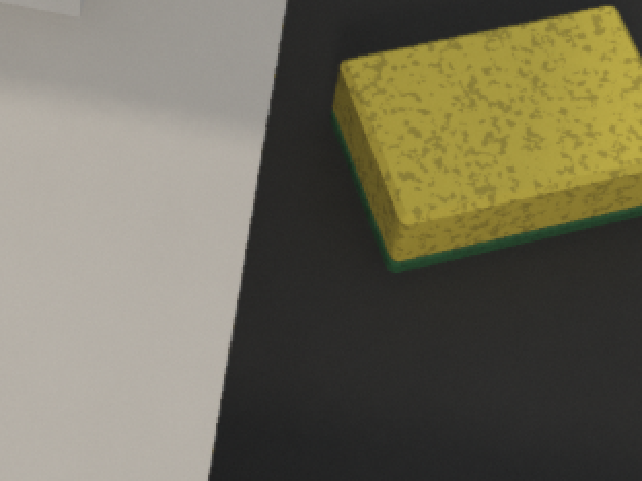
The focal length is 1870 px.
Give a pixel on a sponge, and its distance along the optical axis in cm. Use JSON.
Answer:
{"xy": [505, 136], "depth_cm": 52.4}

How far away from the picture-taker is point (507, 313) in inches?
20.87

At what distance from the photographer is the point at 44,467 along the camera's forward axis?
399mm

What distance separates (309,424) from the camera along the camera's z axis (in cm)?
50.7

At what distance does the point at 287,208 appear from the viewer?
1.772ft
